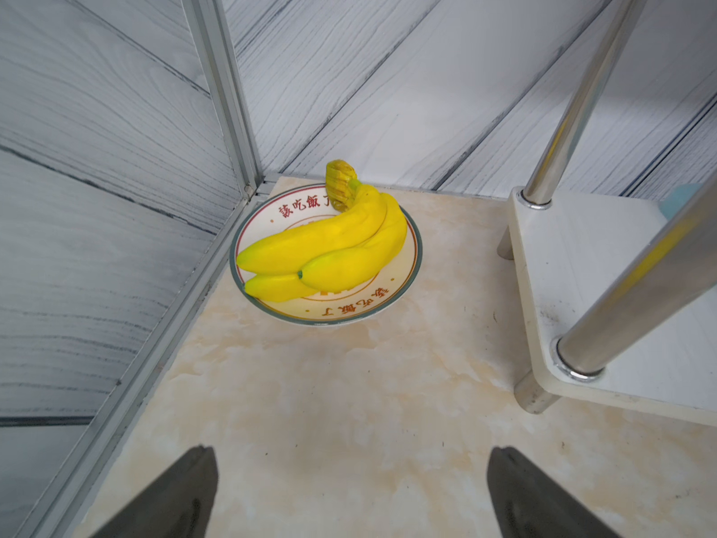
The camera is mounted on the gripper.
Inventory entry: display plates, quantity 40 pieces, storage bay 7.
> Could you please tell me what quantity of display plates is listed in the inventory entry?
40 pieces
> Tell me: the point at (108, 370) or the point at (13, 203), which is nearer the camera?
The point at (13, 203)
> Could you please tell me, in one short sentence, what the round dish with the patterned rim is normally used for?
It is normally used for holding or serving food.
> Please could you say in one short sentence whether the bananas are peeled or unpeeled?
The bananas are unpeeled.
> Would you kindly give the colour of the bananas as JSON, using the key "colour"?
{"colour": "yellow"}
> If you stretched a string from the point at (244, 285) straight to the plate @ (409, 274), how long would it be in centimetres?
15.2 cm
